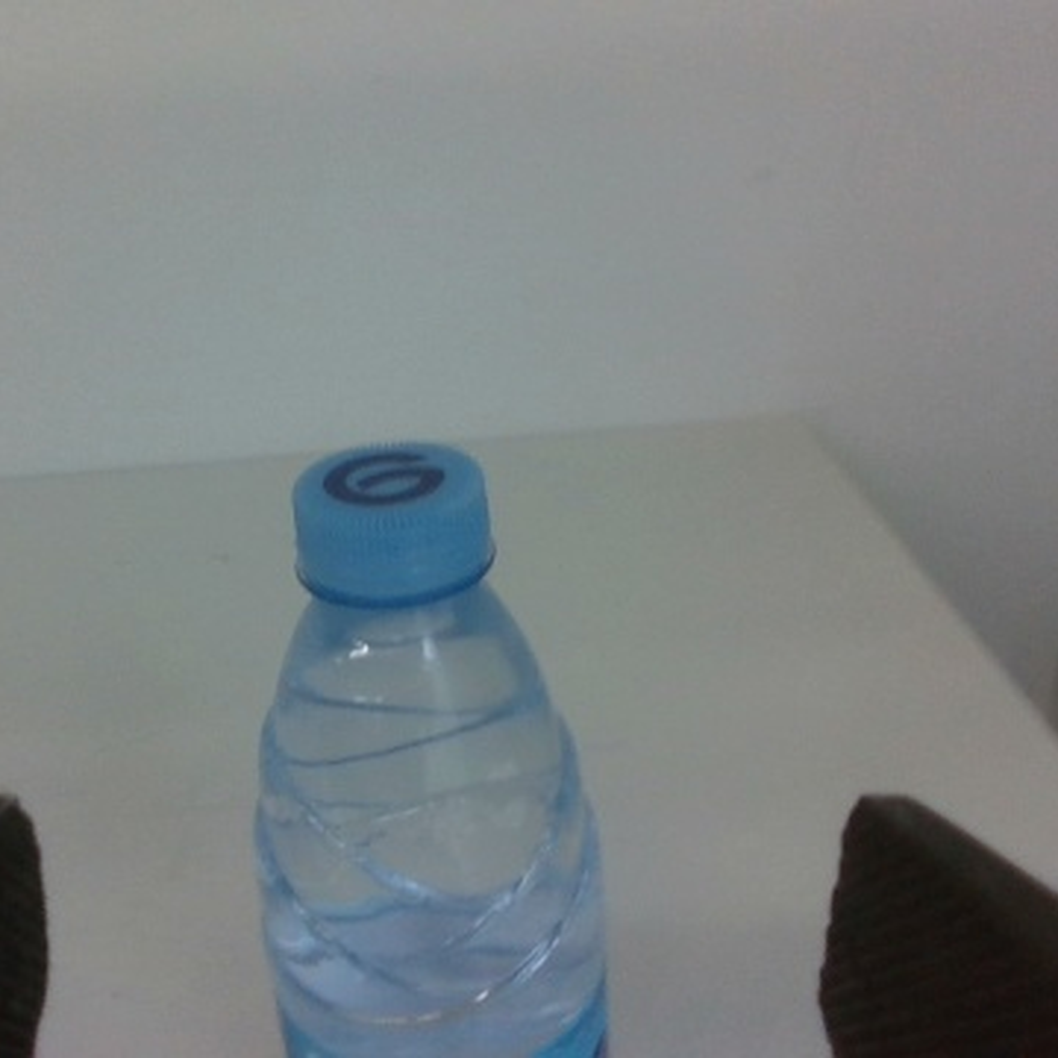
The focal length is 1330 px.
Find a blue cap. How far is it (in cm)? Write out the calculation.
Position in the image: (386, 498)
Edge pixels: (295, 524), (489, 524)
Apparent size = 489 - 295 = 194 px
Real size ~ 3.0 cm
Distance from the camera = focal length * real size / apparent size = 1330 * 3.0 / 194 = 20.6 cm
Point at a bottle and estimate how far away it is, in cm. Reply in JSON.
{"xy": [445, 930], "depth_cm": 21.7}
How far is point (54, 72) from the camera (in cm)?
54.0
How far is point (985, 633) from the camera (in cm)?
68.3
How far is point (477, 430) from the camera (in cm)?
62.3
